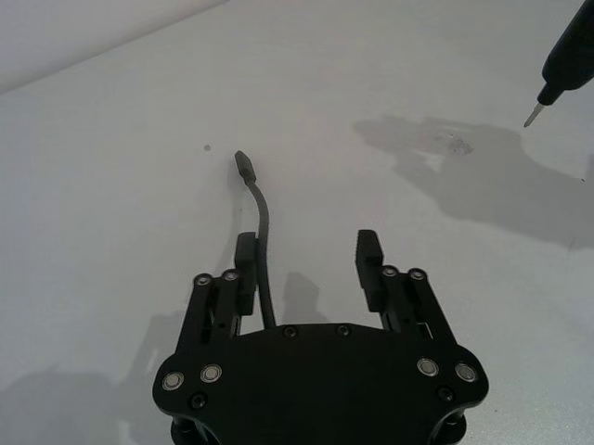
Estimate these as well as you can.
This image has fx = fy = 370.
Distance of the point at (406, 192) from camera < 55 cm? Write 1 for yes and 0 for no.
1
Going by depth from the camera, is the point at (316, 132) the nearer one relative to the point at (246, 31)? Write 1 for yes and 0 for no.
1
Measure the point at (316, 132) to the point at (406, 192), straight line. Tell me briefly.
10.2 cm
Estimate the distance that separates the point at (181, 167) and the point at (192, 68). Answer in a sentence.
That's roughly 14.6 cm.
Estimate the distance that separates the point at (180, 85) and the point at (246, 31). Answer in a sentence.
I get 12.0 cm.
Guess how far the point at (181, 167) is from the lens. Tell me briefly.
Looks like 32.0 cm.
